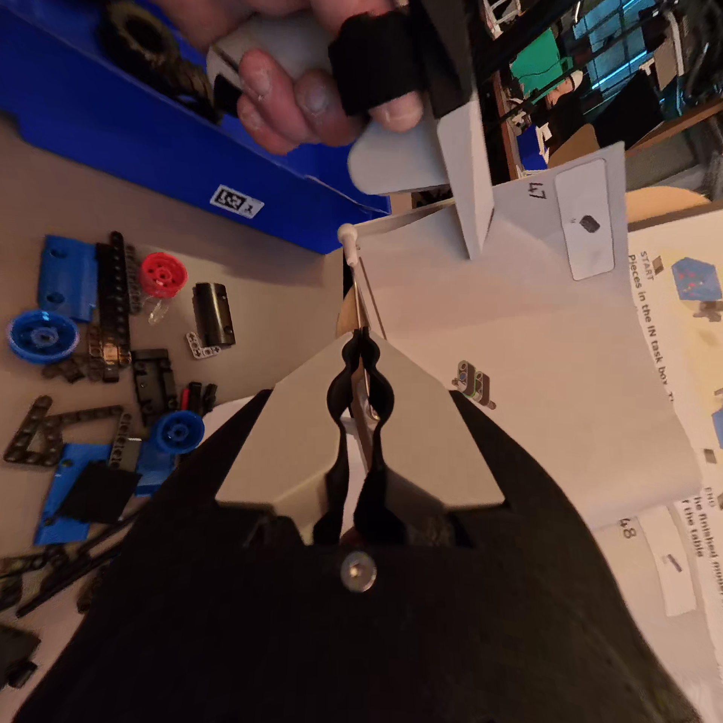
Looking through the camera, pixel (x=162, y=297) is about 24.8 cm away.
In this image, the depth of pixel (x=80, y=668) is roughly 4.2 cm.
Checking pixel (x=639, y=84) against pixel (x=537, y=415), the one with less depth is pixel (x=537, y=415).
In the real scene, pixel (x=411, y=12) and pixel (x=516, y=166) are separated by 196.8 cm, point to point.
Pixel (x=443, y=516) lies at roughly 6.2 cm from the camera.
